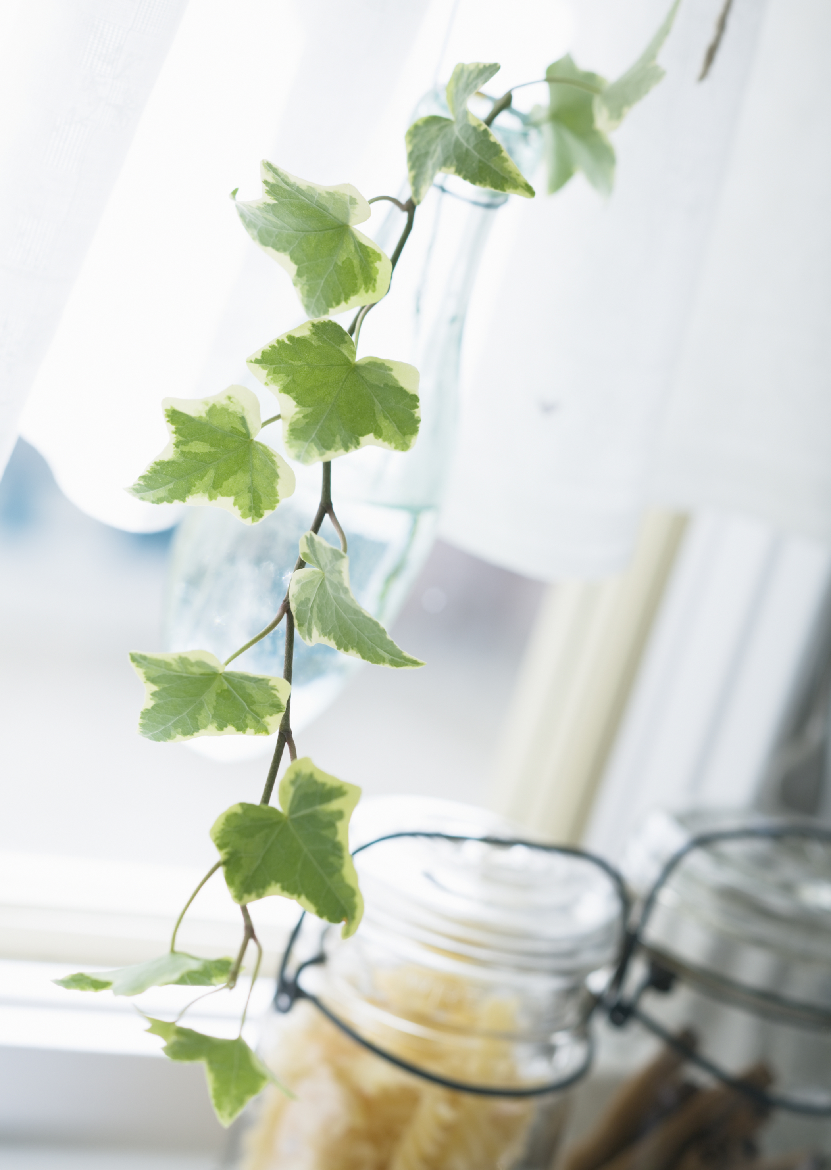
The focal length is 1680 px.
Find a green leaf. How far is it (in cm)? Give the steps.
Position in the image: (295, 847)
Edge pixels: (262, 805), (356, 929)
Size in the image = sqrt((356 - 262)**2 + (929 - 805)**2) = 156 px
Physical size ~ 4.0 cm
Distance = focal length * physical size / size in the image = 1680 * 4.0 / 156 = 43.1 cm
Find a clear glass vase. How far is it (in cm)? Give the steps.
Position in the image: (360, 482)
Edge pixels: (201, 749), (524, 127)
Size in the image = sqrt((524 - 201)**2 + (749 - 127)**2) = 701 px
Physical size ~ 22.9 cm
Distance = focal length * physical size / size in the image = 1680 * 22.9 / 701 = 54.9 cm
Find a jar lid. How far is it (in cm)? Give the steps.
Position in the image: (482, 893)
Edge pixels: (354, 844), (618, 942)
Size in the image = sqrt((618 - 354)**2 + (942 - 844)**2) = 282 px
Physical size ~ 10.7 cm
Distance = focal length * physical size / size in the image = 1680 * 10.7 / 282 = 63.7 cm
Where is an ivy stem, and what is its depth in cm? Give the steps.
Position in the image: (288, 652)
Edge pixels: (267, 802), (330, 462)
Size in the image = sqrt((330 - 267)**2 + (802 - 462)**2) = 346 px
Physical size ~ 9.2 cm
Distance = focal length * physical size / size in the image = 1680 * 9.2 / 346 = 44.7 cm
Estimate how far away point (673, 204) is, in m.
0.581
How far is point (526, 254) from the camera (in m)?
0.613
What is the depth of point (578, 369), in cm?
60.6
